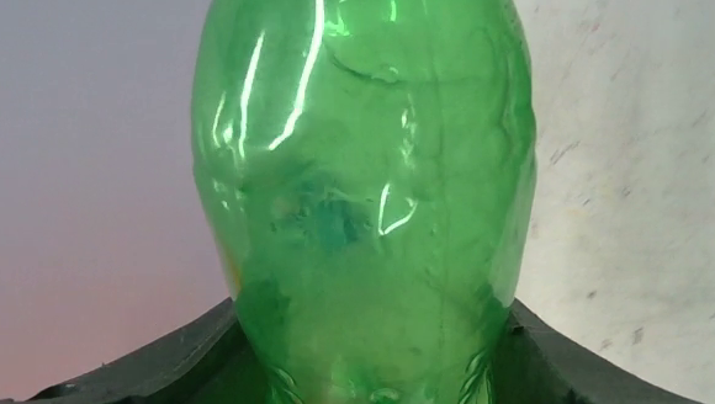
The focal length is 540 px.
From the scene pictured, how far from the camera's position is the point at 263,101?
0.072 metres

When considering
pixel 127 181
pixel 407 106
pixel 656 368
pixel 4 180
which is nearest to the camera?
pixel 407 106

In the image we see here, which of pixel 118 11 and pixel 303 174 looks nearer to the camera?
pixel 303 174

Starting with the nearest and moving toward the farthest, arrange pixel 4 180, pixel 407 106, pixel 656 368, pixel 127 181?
pixel 407 106, pixel 656 368, pixel 4 180, pixel 127 181

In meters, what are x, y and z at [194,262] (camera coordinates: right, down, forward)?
(-0.218, 0.083, 0.734)

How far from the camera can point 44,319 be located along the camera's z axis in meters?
0.634

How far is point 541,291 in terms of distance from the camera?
0.408 m

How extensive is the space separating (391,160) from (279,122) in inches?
0.64

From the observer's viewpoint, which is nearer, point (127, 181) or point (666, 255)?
point (666, 255)

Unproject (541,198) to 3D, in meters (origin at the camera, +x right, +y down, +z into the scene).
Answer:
(0.153, -0.003, 0.431)

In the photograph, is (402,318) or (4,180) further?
(4,180)

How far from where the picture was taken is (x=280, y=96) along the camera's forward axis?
7.2 centimetres

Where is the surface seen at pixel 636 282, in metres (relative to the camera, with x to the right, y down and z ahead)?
(0.191, 0.055, 0.347)

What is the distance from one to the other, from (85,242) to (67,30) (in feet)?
0.824

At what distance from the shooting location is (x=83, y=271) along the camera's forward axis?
659 mm

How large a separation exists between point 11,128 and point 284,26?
2.216ft

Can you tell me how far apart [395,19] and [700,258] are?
331 mm

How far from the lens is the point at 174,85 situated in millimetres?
731

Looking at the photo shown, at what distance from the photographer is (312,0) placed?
0.069m

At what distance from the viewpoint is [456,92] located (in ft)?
0.248

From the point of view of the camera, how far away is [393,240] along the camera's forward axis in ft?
0.266

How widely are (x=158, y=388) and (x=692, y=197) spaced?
1.175ft

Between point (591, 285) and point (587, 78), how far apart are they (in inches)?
6.67
